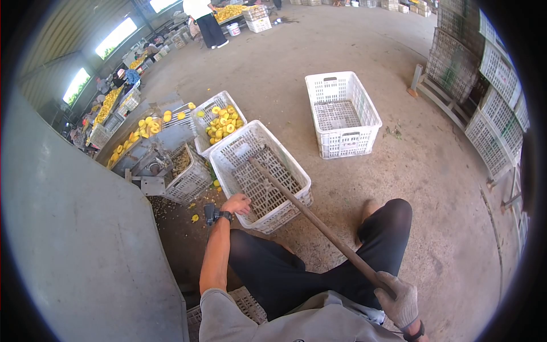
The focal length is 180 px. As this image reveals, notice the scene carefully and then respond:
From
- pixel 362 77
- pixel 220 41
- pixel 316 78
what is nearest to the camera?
pixel 316 78

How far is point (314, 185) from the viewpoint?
1010 millimetres

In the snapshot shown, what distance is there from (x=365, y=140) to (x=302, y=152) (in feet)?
1.41

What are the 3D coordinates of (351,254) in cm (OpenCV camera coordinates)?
(22.1, 21.5, 38.7)

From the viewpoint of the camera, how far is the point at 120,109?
2.46 metres

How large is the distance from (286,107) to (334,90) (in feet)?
1.39

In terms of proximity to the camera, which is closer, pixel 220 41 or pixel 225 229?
pixel 225 229

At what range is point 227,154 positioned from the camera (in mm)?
1053

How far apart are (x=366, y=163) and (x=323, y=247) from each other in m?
0.57

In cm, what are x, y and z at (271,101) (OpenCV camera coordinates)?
(4.0, -62.3, 144.6)

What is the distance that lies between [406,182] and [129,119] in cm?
191.5

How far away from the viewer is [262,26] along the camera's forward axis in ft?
7.96

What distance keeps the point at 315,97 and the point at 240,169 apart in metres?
0.77

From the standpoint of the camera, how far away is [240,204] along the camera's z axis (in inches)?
23.20

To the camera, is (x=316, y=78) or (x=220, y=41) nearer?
(x=316, y=78)

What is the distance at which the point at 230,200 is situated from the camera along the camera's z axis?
1.929 feet

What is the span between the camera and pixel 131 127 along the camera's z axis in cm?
98.5

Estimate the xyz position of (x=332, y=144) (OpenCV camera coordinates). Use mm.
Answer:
(361, -154, 917)

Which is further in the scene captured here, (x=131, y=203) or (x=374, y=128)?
(x=374, y=128)

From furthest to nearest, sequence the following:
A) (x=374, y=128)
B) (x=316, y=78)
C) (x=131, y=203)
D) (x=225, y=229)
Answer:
(x=316, y=78)
(x=374, y=128)
(x=131, y=203)
(x=225, y=229)

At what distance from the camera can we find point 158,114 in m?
1.03

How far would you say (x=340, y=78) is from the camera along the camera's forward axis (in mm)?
1040

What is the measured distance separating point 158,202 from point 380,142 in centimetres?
177.9
